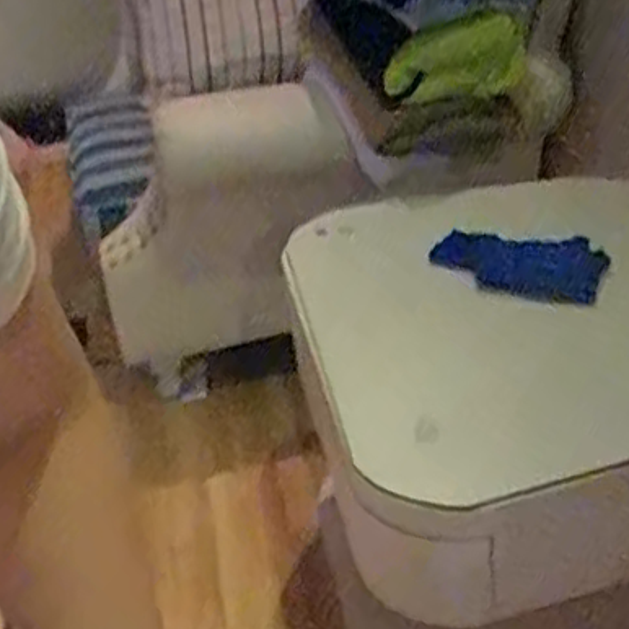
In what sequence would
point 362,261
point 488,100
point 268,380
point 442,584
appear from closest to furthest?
point 442,584
point 488,100
point 362,261
point 268,380

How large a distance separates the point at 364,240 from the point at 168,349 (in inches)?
25.73

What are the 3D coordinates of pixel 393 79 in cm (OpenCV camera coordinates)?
(9.9, -29.4, 119.3)

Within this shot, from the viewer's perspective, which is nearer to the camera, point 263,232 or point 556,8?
point 556,8

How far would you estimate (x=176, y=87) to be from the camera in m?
1.772

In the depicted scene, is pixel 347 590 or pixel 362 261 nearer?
pixel 362 261

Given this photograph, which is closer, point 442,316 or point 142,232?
point 442,316

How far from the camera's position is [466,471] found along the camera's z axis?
1126mm

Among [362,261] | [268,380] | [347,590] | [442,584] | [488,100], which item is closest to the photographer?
[442,584]

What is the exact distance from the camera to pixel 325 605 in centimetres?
151.4

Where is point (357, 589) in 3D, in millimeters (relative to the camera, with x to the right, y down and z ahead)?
(66, 418, 1478)

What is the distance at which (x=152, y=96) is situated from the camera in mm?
1802

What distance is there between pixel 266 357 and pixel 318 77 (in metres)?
0.527

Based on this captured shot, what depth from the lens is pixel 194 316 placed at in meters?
1.755

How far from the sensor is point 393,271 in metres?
1.237

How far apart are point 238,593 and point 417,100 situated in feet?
2.921

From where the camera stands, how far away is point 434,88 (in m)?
1.172

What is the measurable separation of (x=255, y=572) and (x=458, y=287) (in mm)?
700

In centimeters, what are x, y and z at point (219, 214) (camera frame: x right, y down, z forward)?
(-16.8, -17.7, 168.3)

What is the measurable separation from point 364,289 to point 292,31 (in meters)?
0.611

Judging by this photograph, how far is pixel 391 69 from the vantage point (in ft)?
3.891

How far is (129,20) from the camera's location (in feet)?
5.966

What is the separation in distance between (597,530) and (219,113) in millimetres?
1055
